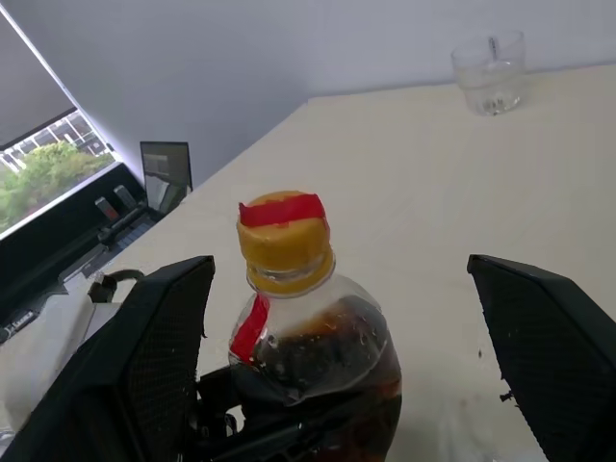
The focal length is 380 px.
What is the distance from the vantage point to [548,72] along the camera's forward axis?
1.566 ft

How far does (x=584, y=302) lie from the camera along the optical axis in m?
0.069

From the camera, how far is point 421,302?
0.299 m

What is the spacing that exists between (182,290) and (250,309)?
0.166 feet

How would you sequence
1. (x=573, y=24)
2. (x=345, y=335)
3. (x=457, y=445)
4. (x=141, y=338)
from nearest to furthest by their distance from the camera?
(x=141, y=338), (x=345, y=335), (x=457, y=445), (x=573, y=24)

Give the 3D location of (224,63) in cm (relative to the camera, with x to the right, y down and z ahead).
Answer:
(-18.9, -40.9, 92.1)

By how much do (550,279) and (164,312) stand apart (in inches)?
2.98

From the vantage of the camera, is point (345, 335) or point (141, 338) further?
point (345, 335)

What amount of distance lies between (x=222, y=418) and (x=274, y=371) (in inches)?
1.83

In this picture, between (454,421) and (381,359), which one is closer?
(381,359)

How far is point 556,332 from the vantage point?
6.8 centimetres

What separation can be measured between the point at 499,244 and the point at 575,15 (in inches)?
12.46

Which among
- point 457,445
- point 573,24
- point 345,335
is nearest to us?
point 345,335

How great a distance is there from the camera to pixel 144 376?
0.062m

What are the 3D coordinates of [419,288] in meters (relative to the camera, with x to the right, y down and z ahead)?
(0.096, 0.048, 0.311)

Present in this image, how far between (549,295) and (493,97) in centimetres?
45.4

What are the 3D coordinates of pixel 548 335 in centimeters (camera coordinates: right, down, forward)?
(4.7, 2.0, 7.1)

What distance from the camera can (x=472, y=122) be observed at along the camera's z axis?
0.473 meters

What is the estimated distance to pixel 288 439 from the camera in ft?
0.386

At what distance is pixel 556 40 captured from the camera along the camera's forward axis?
0.451 metres

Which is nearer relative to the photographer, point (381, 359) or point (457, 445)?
point (381, 359)

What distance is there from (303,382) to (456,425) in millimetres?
153

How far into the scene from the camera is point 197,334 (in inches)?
3.51
